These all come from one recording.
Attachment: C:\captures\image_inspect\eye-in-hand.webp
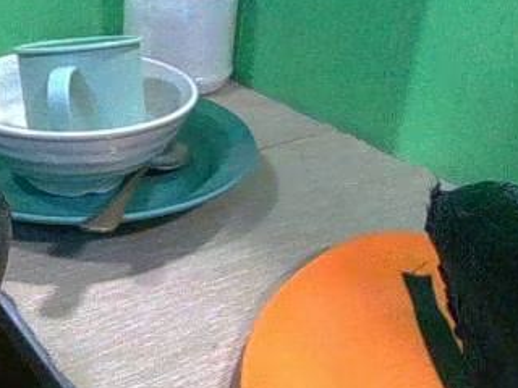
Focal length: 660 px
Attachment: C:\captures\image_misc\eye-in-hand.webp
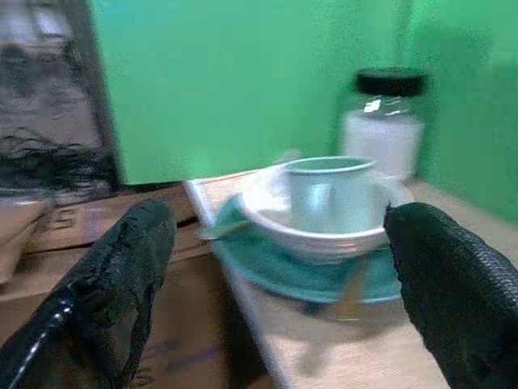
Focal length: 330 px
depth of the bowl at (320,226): 26.3 cm.
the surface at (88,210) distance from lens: 81.8 cm.
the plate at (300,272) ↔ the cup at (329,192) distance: 7.7 cm.
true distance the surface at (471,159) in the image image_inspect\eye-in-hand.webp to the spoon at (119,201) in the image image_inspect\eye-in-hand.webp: 26.6 cm.
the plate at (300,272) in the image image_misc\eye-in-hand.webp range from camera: 28.7 cm.
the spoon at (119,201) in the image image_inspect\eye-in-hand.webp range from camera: 35.5 cm.
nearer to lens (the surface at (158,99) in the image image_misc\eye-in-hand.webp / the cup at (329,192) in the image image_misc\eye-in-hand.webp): The cup at (329,192) in the image image_misc\eye-in-hand.webp.
